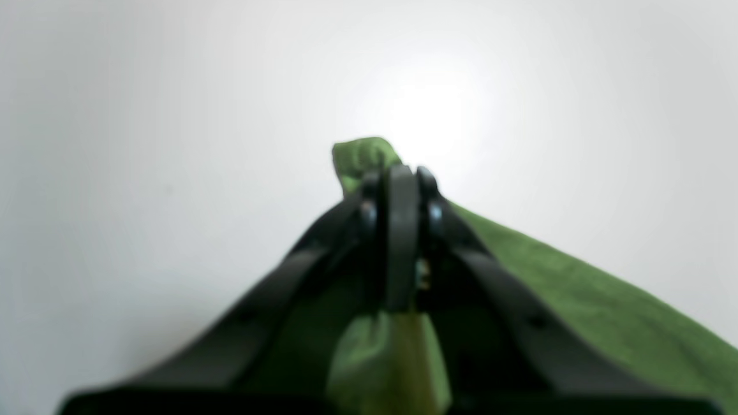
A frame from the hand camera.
Query: Find the depth of the spot at x=352, y=147.
Result: About 14 cm.
Query: Estimate depth: the table at x=168, y=103.
Result: About 14 cm.
Query: I'd like the distance from the camera to the spot at x=231, y=144.
Result: About 14 cm.
Query: From where the camera stands, is the spot at x=404, y=251 or the spot at x=54, y=355 closer?
Result: The spot at x=404, y=251.
